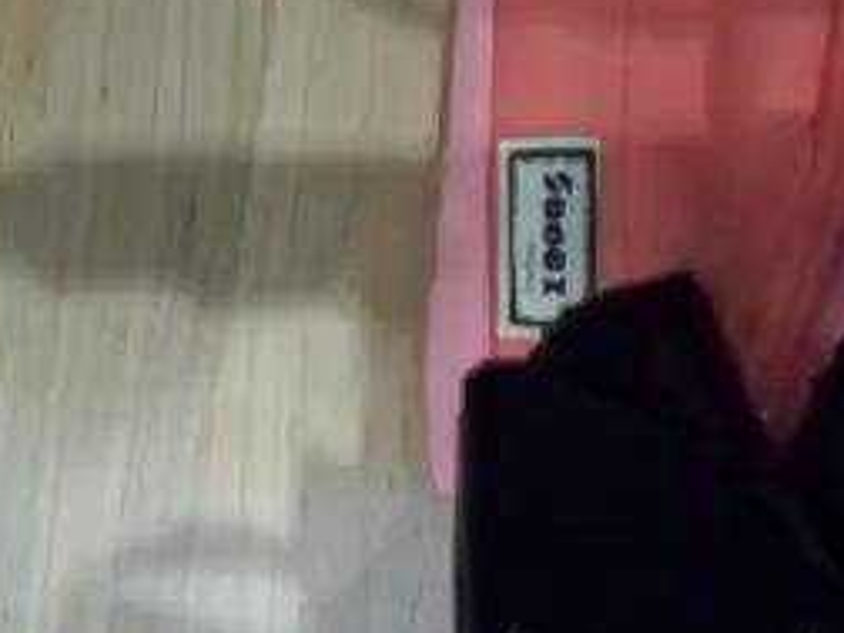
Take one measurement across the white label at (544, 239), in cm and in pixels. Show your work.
True size ≈ 1.7 cm
Endpoints: (500, 239), (594, 239)
Size in pixels = 594 - 500 = 94 px
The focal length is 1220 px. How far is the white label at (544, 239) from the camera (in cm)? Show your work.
Distance = focal length · true size / size in pixels = 1220 · 1.7 / 94 = 22.1 cm
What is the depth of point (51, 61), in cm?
26.2
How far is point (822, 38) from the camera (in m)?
0.199
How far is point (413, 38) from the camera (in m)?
0.268
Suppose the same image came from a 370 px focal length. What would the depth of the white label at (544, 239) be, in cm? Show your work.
Distance = focal length · true size / size in pixels = 370 · 1.7 / 94 = 6.7 cm
